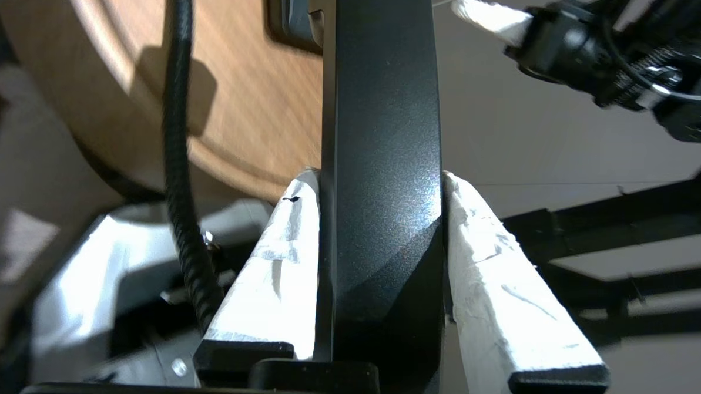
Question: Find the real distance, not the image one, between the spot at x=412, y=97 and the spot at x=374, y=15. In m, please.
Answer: Close to 0.026 meters.

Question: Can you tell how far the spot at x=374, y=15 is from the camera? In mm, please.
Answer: Depth: 107 millimeters.

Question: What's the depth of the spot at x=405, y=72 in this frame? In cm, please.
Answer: Depth: 10.5 centimeters.

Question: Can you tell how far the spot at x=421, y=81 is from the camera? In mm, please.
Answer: The camera is 106 millimeters from the spot at x=421, y=81.

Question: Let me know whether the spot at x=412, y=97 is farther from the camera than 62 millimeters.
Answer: yep

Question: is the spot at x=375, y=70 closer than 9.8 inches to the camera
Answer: yep

